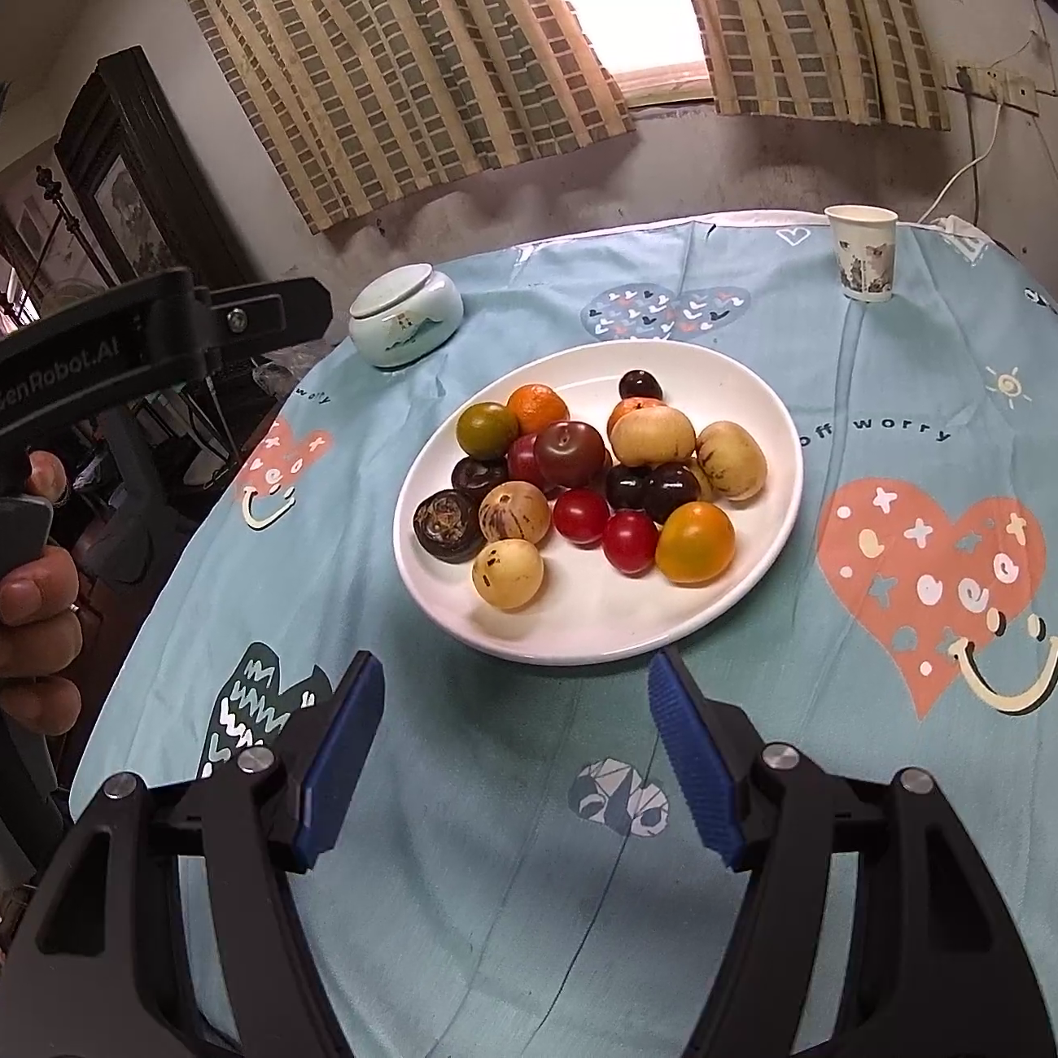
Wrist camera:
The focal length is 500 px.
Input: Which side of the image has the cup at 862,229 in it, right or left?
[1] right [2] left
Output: 1
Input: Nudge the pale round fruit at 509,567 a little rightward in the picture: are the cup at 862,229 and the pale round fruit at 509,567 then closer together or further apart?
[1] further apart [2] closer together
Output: 2
